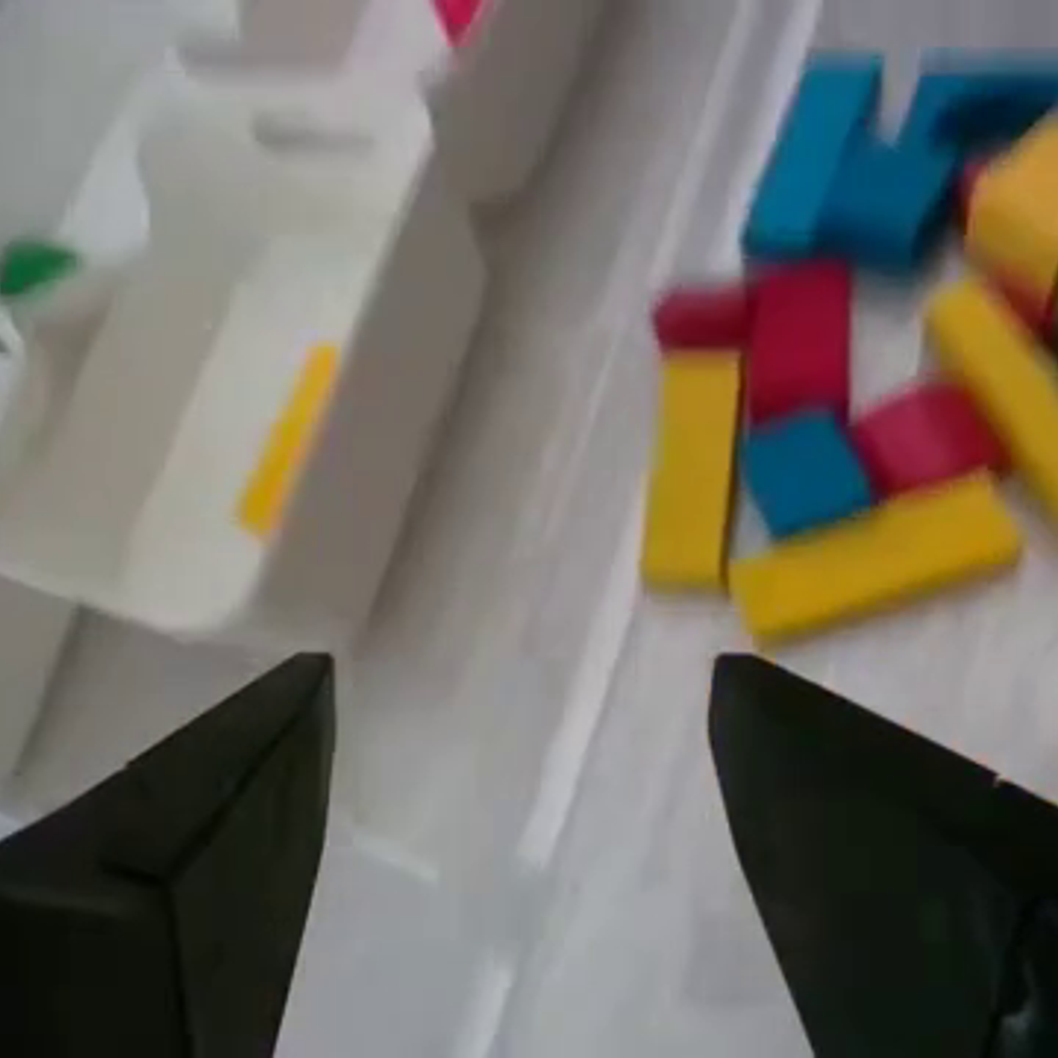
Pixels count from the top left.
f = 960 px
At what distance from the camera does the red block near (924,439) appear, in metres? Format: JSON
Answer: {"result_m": 0.277}
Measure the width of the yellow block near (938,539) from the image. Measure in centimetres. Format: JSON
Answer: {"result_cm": 2.6}
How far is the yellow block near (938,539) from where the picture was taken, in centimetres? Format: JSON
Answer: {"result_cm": 26.7}
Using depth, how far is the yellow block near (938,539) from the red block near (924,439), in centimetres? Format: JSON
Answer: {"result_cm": 3.1}
